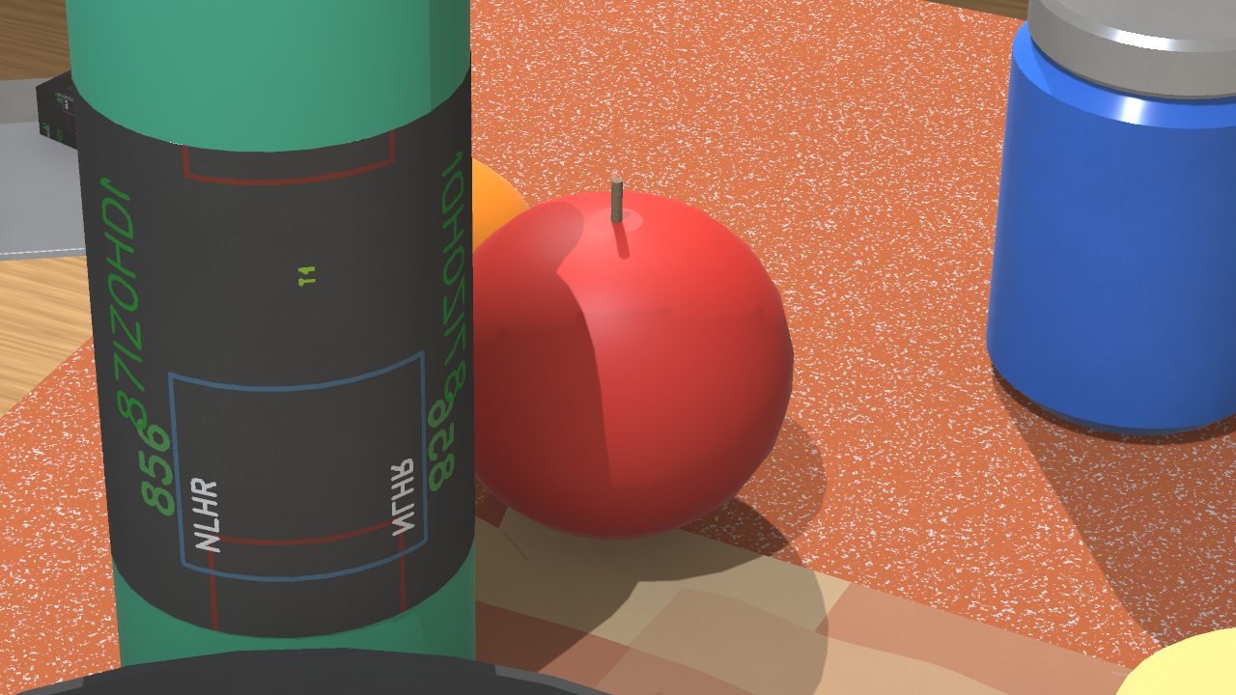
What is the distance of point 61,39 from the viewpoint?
2403 mm

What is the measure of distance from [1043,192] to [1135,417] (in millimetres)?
61

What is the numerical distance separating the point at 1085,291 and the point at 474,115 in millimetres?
226

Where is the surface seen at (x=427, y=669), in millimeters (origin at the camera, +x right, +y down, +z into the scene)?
(-37, 63, 620)

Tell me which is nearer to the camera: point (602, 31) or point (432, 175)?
point (432, 175)

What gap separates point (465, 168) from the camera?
612 millimetres

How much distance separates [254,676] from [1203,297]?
0.846ft

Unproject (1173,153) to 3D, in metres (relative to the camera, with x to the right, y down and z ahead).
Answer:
(0.127, -0.044, 0.729)

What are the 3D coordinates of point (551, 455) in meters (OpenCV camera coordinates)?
(-0.014, 0.023, 0.694)

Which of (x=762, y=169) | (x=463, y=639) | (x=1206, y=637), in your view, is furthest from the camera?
(x=762, y=169)

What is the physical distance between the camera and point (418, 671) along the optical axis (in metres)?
0.620

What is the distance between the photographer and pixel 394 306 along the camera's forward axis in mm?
604

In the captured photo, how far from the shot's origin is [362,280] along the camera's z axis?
0.596 metres

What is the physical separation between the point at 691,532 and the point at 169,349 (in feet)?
0.575

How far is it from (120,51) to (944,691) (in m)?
0.234

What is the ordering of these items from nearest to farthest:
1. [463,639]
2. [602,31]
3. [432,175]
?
[432,175]
[463,639]
[602,31]

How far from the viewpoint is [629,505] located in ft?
2.300

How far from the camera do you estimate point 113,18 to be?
57.2 centimetres

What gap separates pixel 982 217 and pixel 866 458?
4.90 inches

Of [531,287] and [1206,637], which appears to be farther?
[531,287]

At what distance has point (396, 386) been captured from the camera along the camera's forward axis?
2.012 feet

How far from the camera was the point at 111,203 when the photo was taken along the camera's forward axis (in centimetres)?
59.6
